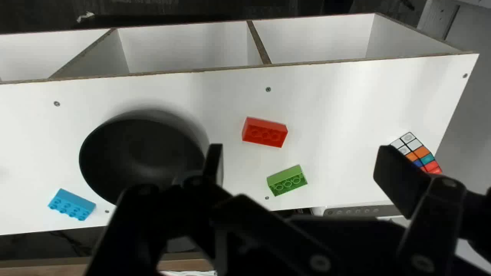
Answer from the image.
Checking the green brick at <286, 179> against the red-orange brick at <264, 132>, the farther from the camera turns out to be the green brick.
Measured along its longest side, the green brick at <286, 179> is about 2.6 inches.
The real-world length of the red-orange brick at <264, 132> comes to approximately 2.8 inches.
